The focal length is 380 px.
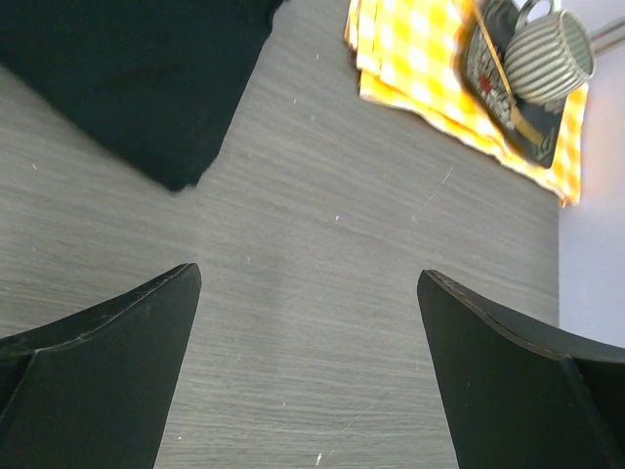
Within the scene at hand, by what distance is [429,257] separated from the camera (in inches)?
15.30

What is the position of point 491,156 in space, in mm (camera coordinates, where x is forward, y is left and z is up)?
(473, -221, 96)

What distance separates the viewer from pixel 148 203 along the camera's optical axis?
25.6 cm

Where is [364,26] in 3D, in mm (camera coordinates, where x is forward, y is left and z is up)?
(378, -51, 206)

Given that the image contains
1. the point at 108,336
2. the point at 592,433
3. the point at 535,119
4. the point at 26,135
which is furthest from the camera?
the point at 535,119

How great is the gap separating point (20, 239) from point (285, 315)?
17.7 centimetres

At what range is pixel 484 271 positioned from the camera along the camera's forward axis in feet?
1.42

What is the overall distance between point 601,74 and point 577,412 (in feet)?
2.45

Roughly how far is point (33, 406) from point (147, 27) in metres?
0.28

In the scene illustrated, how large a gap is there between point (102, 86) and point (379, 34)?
271mm

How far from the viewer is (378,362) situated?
336 mm

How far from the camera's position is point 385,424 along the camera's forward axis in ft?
1.08

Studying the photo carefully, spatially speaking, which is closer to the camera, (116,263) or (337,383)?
(116,263)

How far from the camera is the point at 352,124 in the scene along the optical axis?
362 millimetres

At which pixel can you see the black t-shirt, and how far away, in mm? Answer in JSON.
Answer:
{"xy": [127, 69], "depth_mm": 253}

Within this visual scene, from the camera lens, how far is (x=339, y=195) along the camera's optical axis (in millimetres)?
341

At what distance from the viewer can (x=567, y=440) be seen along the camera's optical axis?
6.6cm

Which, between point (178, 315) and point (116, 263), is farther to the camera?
point (116, 263)
